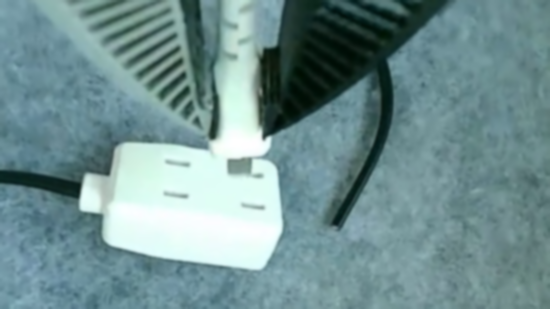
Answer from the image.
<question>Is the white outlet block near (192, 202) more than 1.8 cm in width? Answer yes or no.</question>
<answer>Yes</answer>
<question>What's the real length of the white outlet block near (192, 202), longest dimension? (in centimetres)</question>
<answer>5.4</answer>
